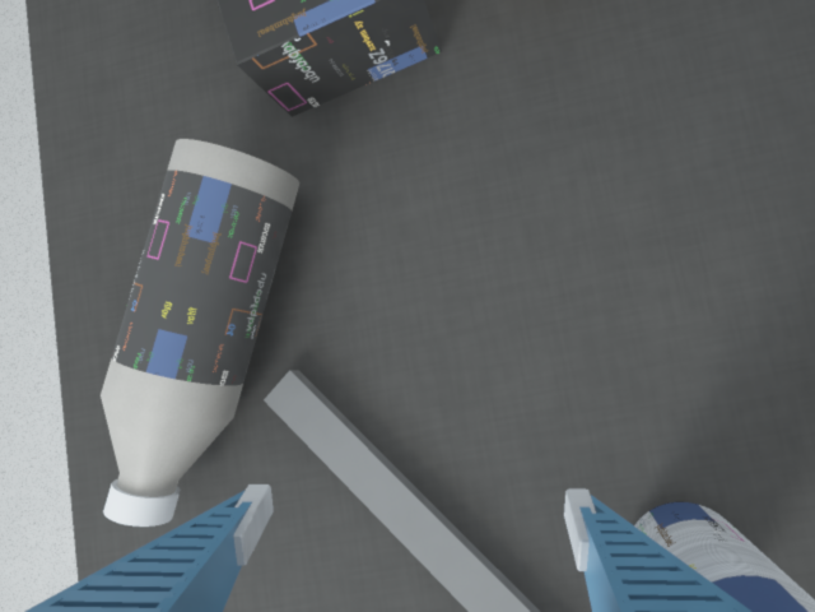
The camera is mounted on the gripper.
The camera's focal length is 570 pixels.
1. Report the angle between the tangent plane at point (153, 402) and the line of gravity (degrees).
roughly 69 degrees
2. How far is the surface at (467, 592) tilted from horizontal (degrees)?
roughly 0 degrees
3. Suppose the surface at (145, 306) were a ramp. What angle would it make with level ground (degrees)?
roughly 10 degrees
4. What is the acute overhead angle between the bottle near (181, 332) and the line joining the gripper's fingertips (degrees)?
roughly 76 degrees
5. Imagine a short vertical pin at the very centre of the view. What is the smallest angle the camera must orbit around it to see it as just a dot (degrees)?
roughly 16 degrees
